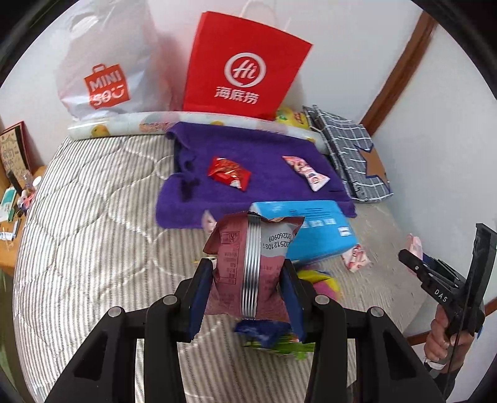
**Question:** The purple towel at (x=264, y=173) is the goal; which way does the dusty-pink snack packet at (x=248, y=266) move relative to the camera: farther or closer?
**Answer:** farther

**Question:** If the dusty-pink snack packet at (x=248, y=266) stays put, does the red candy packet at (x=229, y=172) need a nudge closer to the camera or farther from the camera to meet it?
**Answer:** closer

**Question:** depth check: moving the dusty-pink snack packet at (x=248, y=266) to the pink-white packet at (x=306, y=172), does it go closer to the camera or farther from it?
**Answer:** farther

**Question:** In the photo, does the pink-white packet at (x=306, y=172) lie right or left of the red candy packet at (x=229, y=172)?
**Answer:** right

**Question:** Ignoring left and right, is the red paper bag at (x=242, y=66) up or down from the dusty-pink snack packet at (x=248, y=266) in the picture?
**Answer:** up

